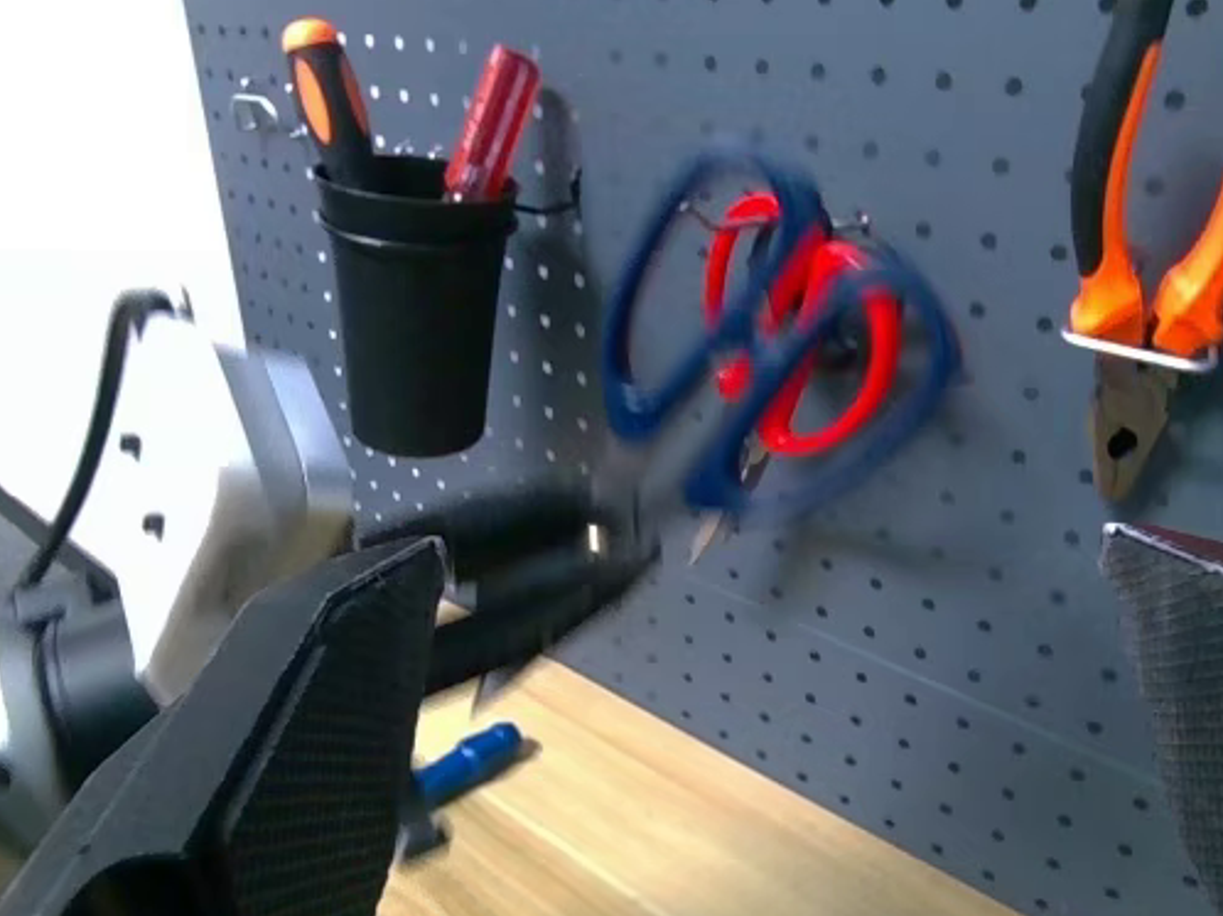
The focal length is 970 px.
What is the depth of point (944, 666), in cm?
42.5
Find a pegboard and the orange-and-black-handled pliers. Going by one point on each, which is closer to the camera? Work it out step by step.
Pegboard: at (904, 654), depth ≈ 43.6 cm
Orange-and-black-handled pliers: at (332, 106), depth ≈ 37.7 cm
Depths: 37.7 < 43.6
Closer: orange-and-black-handled pliers
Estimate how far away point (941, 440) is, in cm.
37.4
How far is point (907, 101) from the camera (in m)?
0.333
